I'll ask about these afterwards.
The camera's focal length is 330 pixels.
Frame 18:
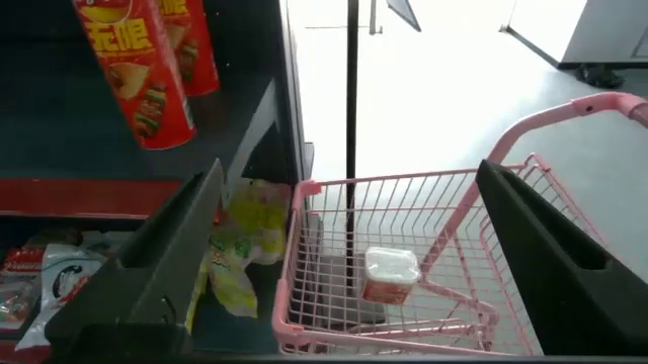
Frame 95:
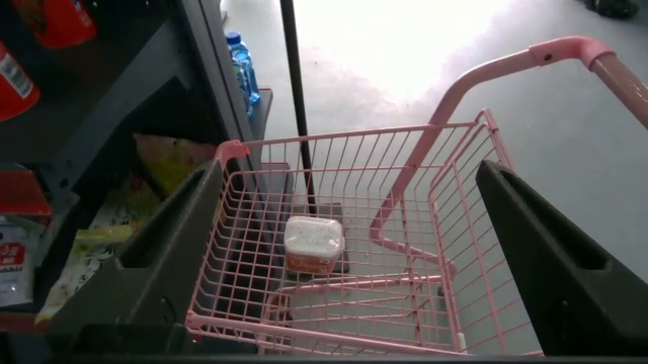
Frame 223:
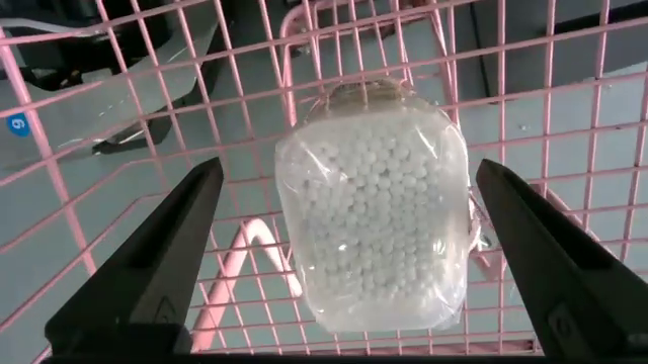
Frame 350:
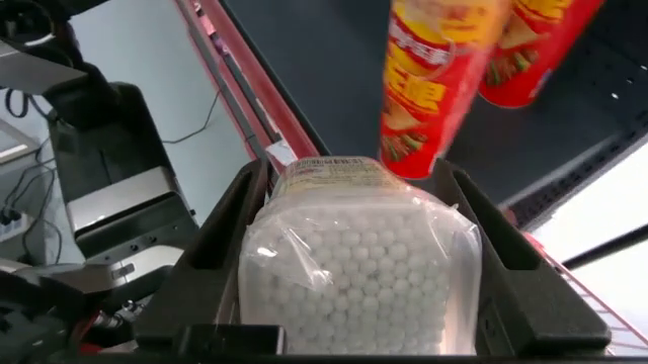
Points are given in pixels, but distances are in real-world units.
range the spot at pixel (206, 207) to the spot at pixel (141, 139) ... 36 inches
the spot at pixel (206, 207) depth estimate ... 54 inches
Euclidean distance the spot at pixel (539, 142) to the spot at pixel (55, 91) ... 23 inches
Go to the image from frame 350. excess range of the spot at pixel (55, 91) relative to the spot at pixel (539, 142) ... 3 inches
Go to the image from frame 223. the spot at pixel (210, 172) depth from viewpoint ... 5 inches
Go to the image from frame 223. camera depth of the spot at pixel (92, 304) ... 3 inches
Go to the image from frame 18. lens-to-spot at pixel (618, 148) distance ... 80 inches
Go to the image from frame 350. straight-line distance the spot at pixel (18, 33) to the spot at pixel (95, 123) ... 6 inches
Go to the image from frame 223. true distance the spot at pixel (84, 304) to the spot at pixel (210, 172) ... 2 inches
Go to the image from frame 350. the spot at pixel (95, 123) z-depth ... 19 inches
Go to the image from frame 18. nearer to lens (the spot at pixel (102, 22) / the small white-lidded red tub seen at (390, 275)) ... the spot at pixel (102, 22)
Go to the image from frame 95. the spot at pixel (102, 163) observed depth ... 28 inches
